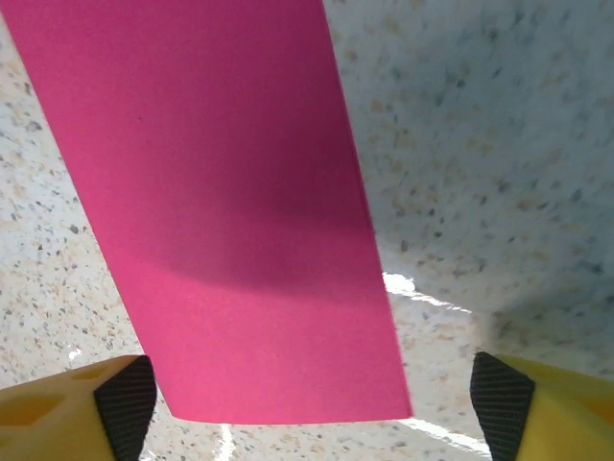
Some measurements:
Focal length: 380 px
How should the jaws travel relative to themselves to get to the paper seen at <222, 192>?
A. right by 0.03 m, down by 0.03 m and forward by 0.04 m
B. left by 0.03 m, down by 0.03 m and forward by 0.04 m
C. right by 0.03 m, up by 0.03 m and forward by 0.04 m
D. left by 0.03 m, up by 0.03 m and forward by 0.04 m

D

